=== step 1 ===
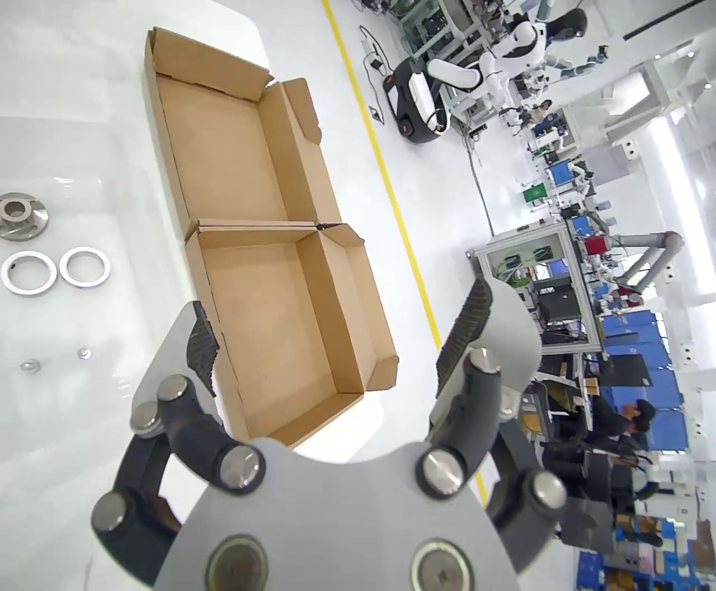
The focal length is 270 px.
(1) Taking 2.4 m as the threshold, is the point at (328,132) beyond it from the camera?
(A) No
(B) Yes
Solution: (A) No
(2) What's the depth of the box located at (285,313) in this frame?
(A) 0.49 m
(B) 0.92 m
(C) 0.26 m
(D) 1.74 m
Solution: (A) 0.49 m
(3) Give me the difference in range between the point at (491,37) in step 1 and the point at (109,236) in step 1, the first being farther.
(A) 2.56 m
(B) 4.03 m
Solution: (A) 2.56 m
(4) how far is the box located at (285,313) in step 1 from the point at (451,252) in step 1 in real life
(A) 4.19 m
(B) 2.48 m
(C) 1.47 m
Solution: (B) 2.48 m
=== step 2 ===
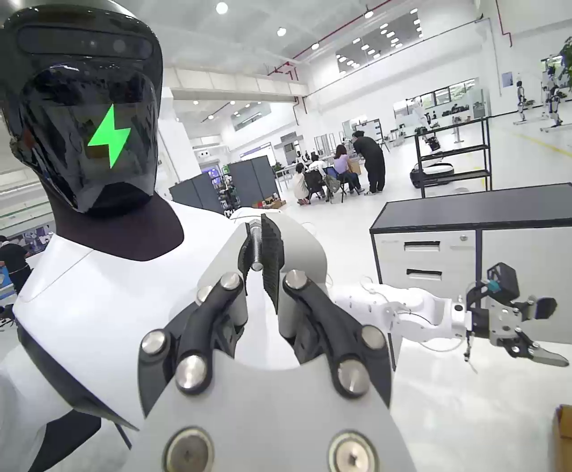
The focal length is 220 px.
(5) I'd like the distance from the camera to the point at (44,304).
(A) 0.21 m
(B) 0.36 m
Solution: (A) 0.21 m
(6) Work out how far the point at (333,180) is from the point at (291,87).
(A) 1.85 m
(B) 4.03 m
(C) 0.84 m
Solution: (B) 4.03 m
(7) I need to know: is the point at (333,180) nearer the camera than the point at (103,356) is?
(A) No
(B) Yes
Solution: (A) No
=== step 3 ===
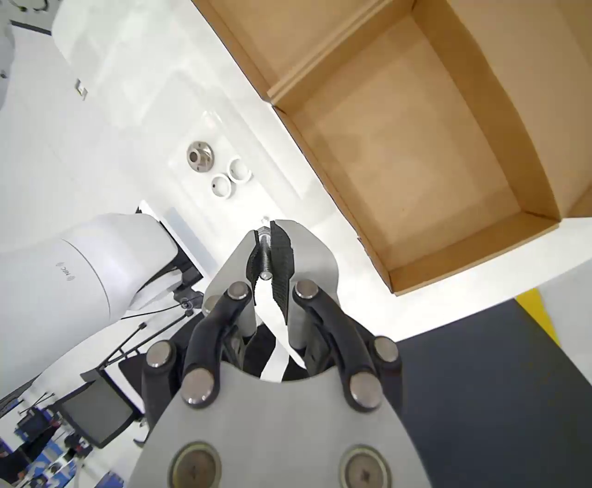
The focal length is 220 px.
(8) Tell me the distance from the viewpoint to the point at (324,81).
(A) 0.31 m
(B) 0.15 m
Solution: (A) 0.31 m
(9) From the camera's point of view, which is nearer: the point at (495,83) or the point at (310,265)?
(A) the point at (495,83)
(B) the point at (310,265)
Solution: (B) the point at (310,265)
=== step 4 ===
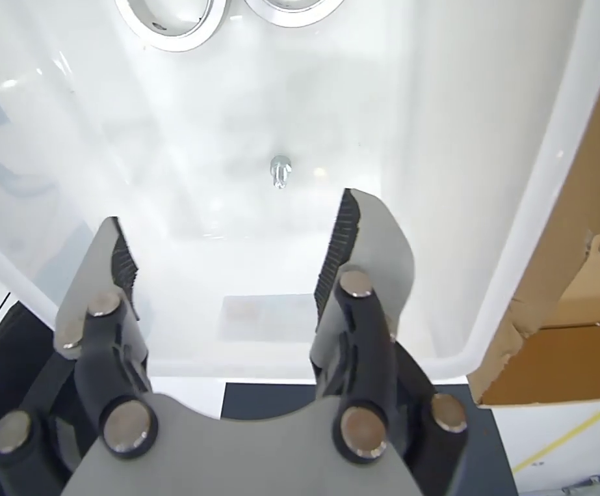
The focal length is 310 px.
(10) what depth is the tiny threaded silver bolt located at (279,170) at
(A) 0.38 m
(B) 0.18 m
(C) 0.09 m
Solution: (B) 0.18 m
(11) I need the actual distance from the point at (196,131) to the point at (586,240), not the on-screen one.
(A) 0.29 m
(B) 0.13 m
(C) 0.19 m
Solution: (C) 0.19 m
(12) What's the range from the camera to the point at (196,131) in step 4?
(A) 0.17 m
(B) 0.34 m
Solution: (A) 0.17 m
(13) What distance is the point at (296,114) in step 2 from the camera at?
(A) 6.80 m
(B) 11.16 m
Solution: (A) 6.80 m
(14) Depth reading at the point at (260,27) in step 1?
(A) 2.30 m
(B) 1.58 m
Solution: (B) 1.58 m
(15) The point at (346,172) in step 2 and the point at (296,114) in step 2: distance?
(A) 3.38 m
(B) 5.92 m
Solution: (A) 3.38 m
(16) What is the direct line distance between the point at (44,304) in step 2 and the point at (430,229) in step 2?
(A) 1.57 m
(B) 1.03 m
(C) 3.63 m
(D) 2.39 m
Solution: (B) 1.03 m
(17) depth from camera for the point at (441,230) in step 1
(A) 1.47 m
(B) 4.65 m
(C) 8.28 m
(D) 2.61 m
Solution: (D) 2.61 m
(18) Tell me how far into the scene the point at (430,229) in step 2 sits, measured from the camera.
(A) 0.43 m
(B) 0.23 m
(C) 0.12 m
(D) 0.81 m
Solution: (D) 0.81 m
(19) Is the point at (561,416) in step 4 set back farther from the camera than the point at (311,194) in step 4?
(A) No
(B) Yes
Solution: (B) Yes
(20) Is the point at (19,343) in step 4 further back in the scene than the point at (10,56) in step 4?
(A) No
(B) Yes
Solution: (B) Yes
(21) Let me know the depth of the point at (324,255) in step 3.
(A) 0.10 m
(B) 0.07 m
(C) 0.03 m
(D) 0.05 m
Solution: (A) 0.10 m
